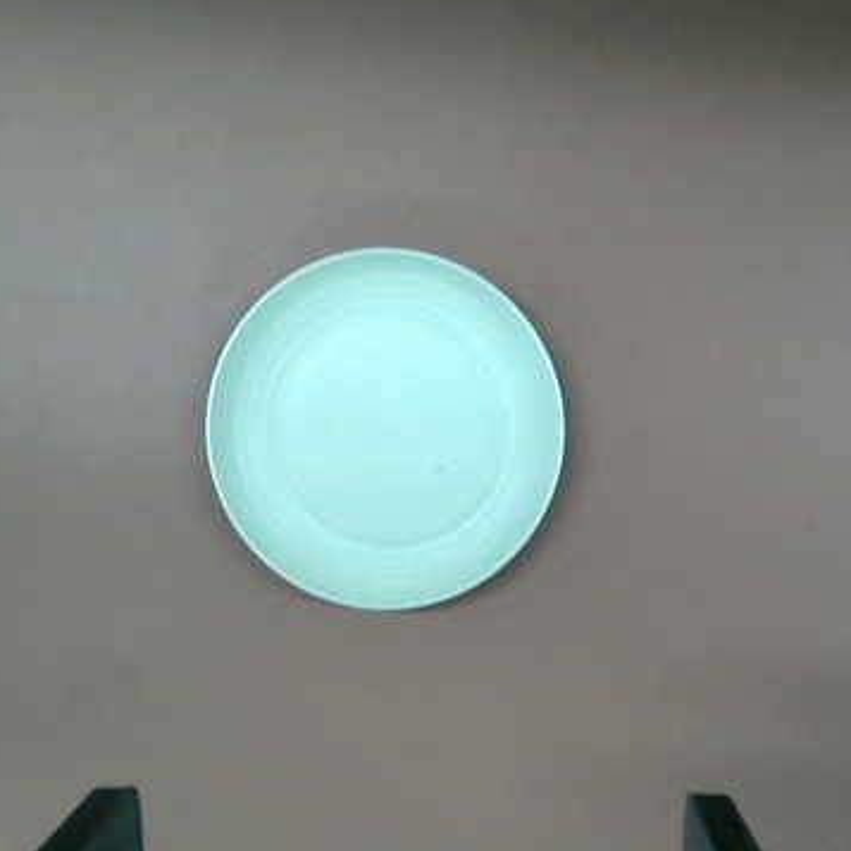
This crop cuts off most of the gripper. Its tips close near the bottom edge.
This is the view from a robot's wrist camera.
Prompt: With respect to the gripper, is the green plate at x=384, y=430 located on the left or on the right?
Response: left

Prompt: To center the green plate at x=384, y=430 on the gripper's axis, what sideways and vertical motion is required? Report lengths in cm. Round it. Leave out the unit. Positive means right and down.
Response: -5, -4

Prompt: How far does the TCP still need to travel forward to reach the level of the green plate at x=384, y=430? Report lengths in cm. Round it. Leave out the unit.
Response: 45

